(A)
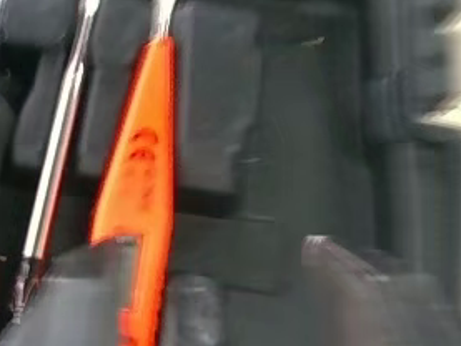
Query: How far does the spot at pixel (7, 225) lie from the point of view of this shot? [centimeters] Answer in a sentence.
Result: The camera is 15.3 cm from the spot at pixel (7, 225).
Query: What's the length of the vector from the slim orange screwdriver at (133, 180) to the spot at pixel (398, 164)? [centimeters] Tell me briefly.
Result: Looks like 6.5 cm.
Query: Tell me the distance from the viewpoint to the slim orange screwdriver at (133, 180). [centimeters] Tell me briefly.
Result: About 15.4 cm from the camera.
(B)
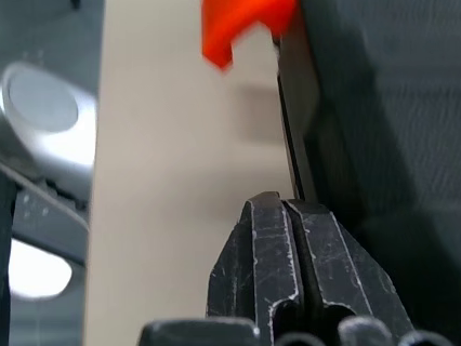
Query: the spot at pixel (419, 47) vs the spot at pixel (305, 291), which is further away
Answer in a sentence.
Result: The spot at pixel (419, 47) sits farther back.
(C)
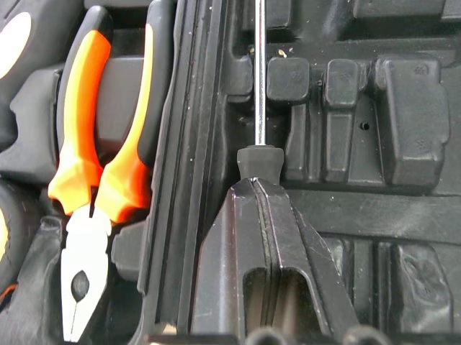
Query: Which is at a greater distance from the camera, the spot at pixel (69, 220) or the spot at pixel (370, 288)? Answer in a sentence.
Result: The spot at pixel (69, 220) is the more distant one.
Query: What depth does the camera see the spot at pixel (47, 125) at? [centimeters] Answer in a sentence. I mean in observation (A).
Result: I'd say 16.1 cm.
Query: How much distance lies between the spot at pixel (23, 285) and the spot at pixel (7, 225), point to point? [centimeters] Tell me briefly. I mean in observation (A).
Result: 1.6 cm or so.
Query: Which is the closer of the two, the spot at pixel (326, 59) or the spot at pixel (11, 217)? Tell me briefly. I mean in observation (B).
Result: The spot at pixel (326, 59).
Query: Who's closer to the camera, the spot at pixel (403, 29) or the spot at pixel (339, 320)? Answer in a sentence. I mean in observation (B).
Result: It's the spot at pixel (339, 320).
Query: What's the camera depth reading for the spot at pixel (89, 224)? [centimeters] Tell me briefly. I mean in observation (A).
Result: Depth: 15.8 cm.
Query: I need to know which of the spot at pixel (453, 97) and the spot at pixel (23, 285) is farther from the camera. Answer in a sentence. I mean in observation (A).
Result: The more distant is the spot at pixel (453, 97).
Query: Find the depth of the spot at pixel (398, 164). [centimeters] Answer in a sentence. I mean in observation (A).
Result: The depth is 16.7 cm.
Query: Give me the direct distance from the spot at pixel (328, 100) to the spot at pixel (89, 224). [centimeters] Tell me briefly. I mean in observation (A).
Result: Straight line: 7.7 cm.
